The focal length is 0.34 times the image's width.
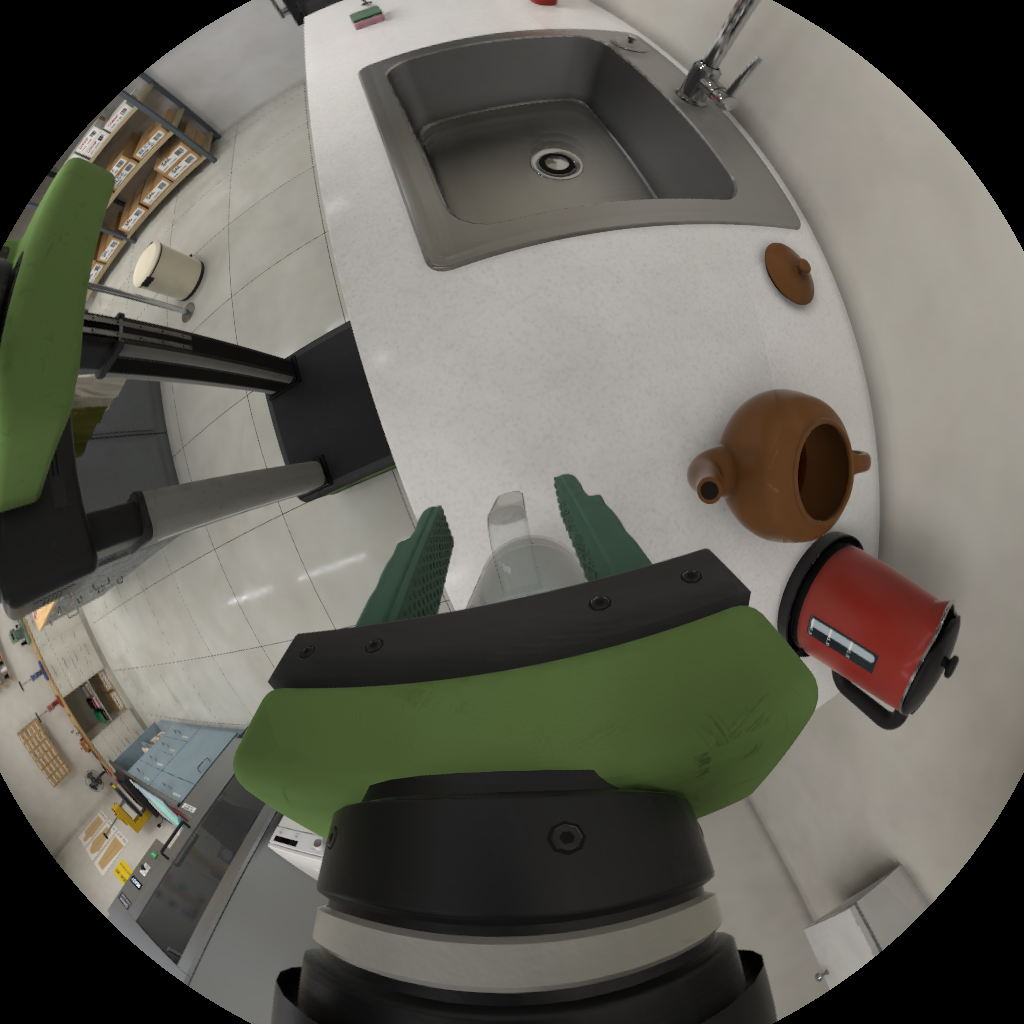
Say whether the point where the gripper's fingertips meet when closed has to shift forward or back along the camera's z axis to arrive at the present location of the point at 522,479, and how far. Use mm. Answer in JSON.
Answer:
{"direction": "forward", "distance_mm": 127}

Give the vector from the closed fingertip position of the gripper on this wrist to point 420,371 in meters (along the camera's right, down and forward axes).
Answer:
(-0.079, -0.128, 0.107)

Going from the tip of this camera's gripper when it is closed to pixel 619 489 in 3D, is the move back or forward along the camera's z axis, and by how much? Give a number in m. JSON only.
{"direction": "forward", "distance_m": 0.128}

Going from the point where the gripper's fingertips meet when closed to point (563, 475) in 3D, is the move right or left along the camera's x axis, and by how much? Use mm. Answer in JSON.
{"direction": "right", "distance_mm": 32}

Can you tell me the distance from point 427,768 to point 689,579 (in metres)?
0.060

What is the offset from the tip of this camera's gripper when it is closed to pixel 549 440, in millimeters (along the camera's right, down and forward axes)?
(39, -64, 119)

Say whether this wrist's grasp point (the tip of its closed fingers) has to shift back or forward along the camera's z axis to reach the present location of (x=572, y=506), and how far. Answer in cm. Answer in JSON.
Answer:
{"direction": "back", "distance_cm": 4.6}

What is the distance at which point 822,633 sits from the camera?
26.6 centimetres

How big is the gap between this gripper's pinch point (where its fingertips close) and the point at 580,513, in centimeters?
6.2

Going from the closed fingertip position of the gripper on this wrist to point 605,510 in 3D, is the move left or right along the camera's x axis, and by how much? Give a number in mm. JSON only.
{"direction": "right", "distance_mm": 41}

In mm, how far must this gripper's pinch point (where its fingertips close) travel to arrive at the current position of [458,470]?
138

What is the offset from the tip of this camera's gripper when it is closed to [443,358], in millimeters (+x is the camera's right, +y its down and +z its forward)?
(-57, -139, 105)

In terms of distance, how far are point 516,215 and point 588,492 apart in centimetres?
45.3

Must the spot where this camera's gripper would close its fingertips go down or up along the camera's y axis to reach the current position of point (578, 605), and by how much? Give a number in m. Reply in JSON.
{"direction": "down", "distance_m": 0.020}

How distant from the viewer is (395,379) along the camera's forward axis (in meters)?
0.294

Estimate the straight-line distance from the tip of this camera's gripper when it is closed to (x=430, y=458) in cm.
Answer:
15.0

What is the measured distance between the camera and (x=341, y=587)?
1.319m

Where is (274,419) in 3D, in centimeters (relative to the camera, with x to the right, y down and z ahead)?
(-77.4, -30.1, 91.7)

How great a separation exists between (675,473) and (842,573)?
251mm

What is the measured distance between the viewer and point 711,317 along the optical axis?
0.904 feet
